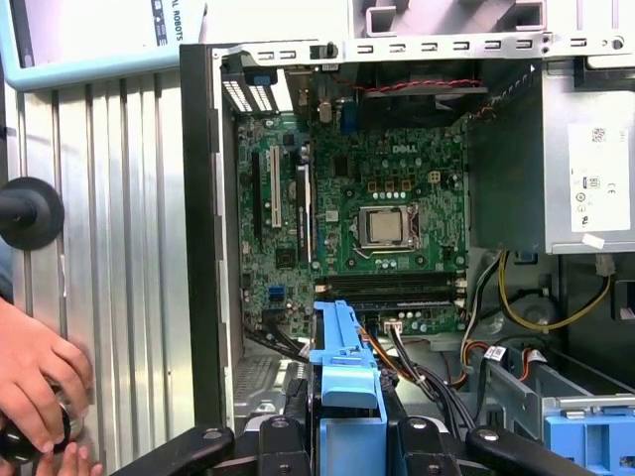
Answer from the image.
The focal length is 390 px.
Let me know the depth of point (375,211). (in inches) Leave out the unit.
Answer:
16.5
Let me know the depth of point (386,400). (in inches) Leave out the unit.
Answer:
5.2
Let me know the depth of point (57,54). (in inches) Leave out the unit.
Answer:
16.5
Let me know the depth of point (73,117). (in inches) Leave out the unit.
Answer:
17.5
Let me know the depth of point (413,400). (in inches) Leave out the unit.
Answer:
17.6
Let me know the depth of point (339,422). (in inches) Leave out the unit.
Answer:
4.7
